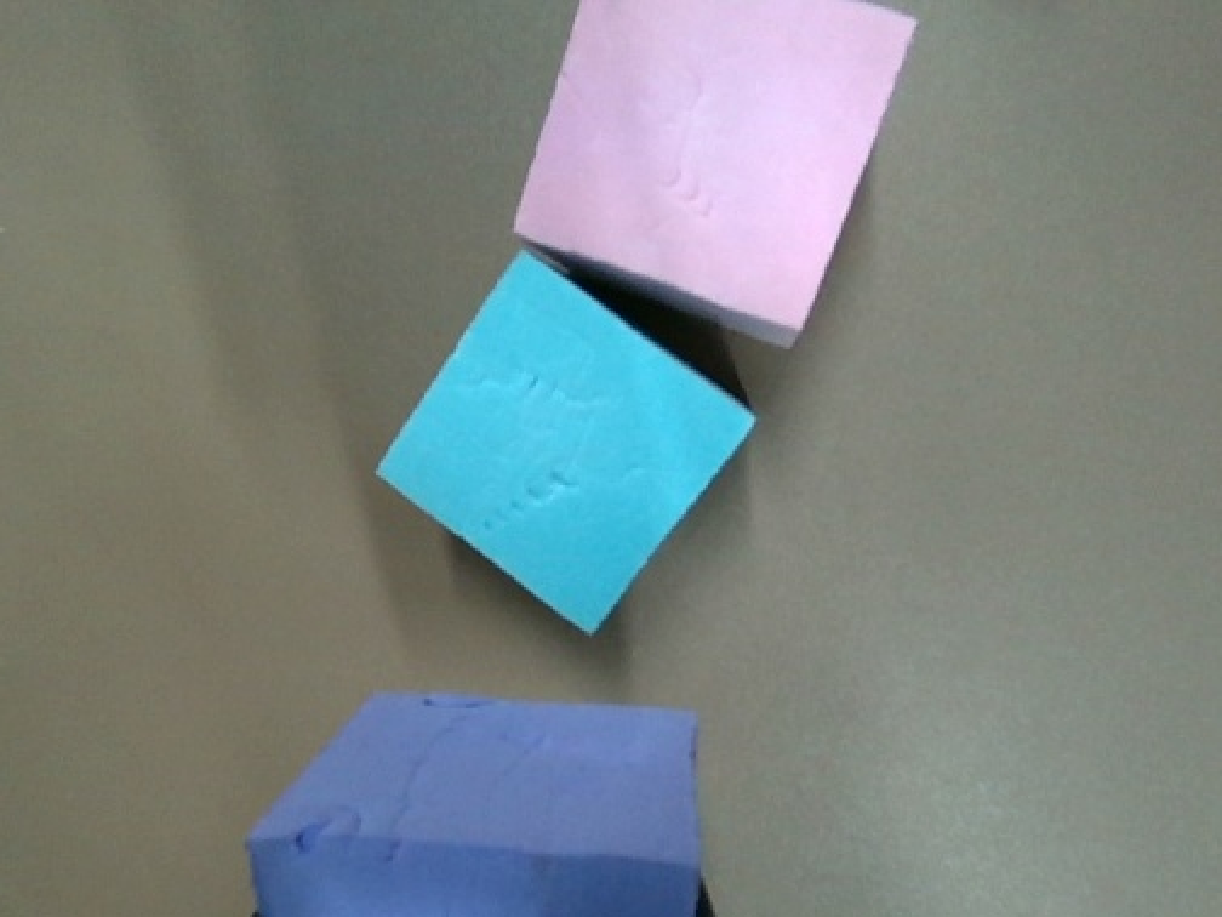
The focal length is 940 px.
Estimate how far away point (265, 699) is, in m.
0.29
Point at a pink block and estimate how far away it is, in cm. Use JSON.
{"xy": [714, 122], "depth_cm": 18.1}
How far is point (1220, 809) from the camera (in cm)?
24.6
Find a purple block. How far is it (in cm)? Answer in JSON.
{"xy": [476, 874], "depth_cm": 12.2}
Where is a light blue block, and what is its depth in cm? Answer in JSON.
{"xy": [561, 442], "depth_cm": 20.1}
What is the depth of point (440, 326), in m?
0.26
